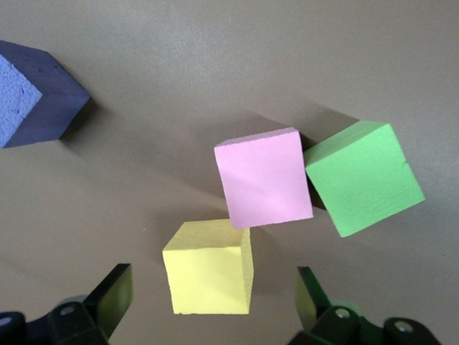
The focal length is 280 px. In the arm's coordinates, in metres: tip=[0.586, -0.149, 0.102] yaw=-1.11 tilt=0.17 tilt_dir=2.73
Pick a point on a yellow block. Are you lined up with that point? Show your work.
Yellow block: pixel (208, 255)
Going straight down, the gripper lands at: (227, 241)
Offset right in the image: about -0.015 m
Offset up in the image: about -0.010 m
Image right, in the arm's axes = (cos(yaw), sin(yaw)) = (cos(-1.11), sin(-1.11)) = (0.445, -0.896)
Image up, in the arm's axes = (-sin(yaw), cos(yaw)) = (0.896, 0.445)
Move = offset right * image right + offset up * image up = -0.015 * (0.445, -0.896) + (-0.010) * (0.896, 0.445) = (-0.016, 0.009) m
Goal = tip + move = (0.586, -0.149) + (-0.016, 0.009) = (0.570, -0.140) m
Distance to move = sqrt((-0.016)^2 + 0.009^2) = 0.018 m
Lined up (within 0.02 m)? 0.018 < 0.02, so yes
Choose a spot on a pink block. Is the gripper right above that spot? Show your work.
Pink block: pixel (260, 165)
Going straight down, the gripper lands at: (227, 241)
Offset right in the image: about 0.026 m
Offset up in the image: about 0.061 m
Image right, in the arm's axes = (cos(yaw), sin(yaw)) = (cos(-1.11), sin(-1.11)) = (0.445, -0.896)
Image up, in the arm's axes = (-sin(yaw), cos(yaw)) = (0.896, 0.445)
Move = offset right * image right + offset up * image up = 0.026 * (0.445, -0.896) + 0.061 * (0.896, 0.445) = (0.066, 0.004) m
Goal = tip + move = (0.586, -0.149) + (0.066, 0.004) = (0.652, -0.145) m
Distance to move = sqrt(0.066^2 + 0.004^2) = 0.066 m
Lined up (within 0.02 m)? 0.066 >= 0.02, so no
